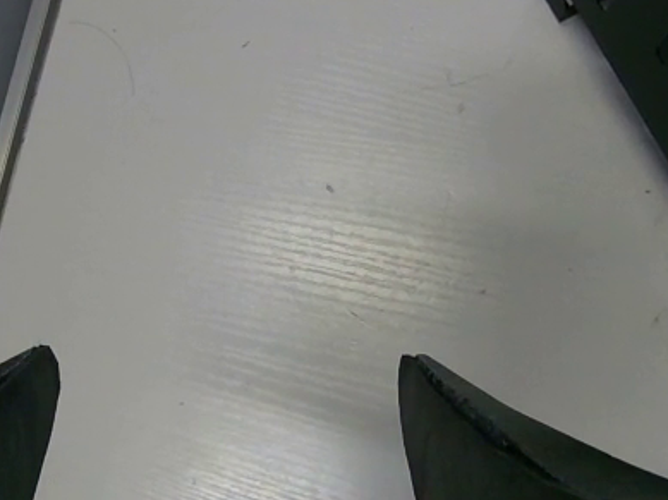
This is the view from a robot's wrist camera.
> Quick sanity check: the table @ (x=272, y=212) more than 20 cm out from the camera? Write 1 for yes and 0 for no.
1
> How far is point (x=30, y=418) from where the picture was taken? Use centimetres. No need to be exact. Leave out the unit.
13
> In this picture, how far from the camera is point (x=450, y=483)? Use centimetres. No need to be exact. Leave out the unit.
11
